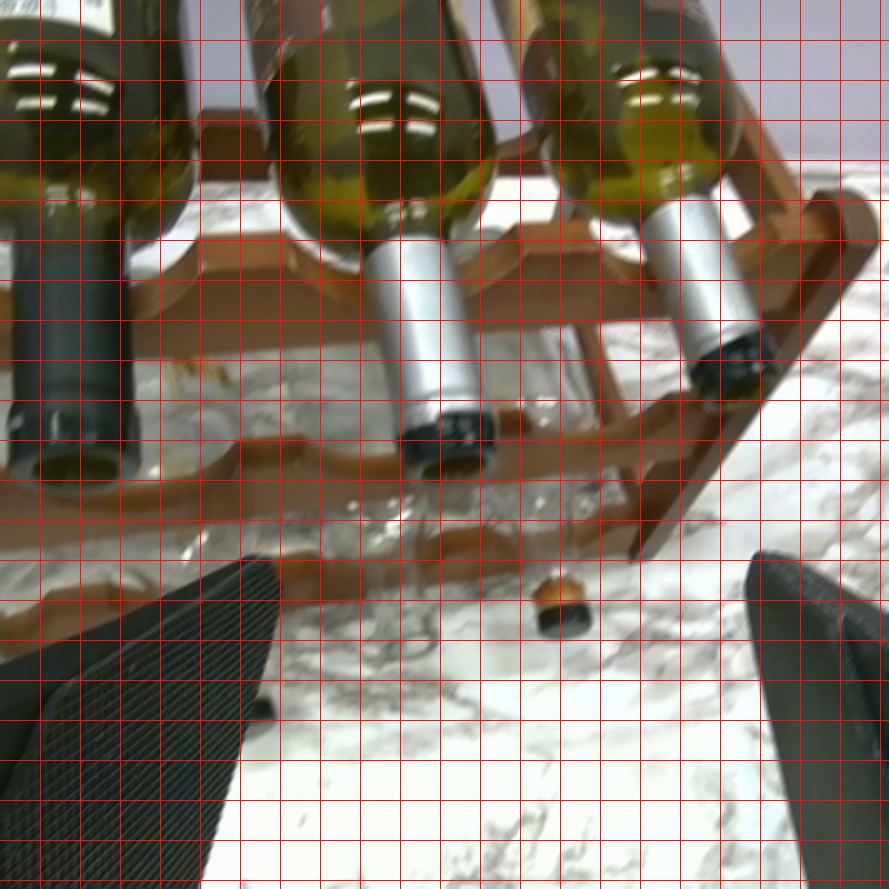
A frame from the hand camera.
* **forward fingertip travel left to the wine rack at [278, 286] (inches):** 4.5
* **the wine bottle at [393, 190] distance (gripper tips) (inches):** 5.6
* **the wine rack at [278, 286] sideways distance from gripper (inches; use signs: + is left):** 2.8
